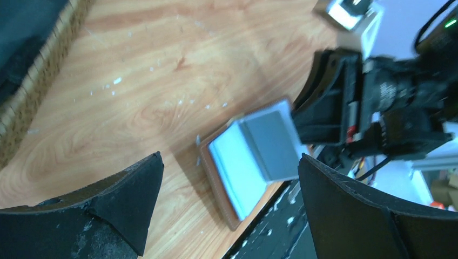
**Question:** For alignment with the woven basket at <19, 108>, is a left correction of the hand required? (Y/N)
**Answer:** Y.

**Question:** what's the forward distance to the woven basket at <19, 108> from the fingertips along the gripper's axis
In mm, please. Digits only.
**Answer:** 11

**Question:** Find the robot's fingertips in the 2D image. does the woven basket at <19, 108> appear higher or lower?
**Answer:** Higher.

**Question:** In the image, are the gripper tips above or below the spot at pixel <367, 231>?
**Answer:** Above.

